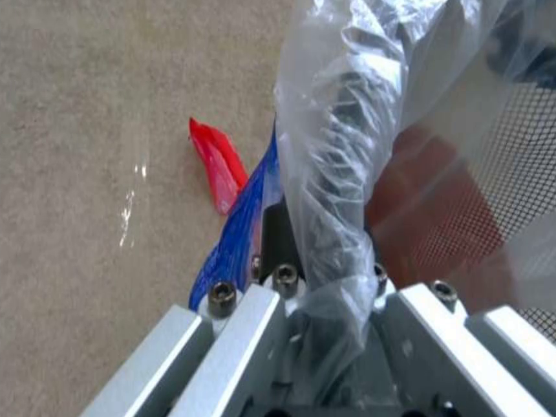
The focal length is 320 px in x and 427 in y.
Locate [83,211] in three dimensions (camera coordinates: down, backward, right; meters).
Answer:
(0.003, -0.426, -0.261)

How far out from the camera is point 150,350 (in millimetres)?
72

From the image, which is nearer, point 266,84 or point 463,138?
point 463,138

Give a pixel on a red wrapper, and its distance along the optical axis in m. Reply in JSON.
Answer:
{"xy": [218, 164], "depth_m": 0.476}

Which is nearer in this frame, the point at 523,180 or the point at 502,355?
the point at 502,355

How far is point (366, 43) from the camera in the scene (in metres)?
0.093

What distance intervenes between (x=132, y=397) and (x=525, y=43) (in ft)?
0.598

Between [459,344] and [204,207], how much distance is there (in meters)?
0.444

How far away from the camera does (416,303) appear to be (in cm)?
7.9

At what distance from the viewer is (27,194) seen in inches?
16.26

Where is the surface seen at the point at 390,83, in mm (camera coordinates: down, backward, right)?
(-28, -94, 34)

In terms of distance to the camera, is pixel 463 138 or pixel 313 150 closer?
pixel 313 150

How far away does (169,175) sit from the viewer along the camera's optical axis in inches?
19.20

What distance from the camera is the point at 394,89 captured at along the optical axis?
0.095 meters

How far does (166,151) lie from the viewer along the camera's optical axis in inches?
19.82

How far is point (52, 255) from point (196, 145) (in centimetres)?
21.8

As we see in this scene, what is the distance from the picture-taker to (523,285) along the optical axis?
0.624ft

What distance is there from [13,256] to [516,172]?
1.639 feet
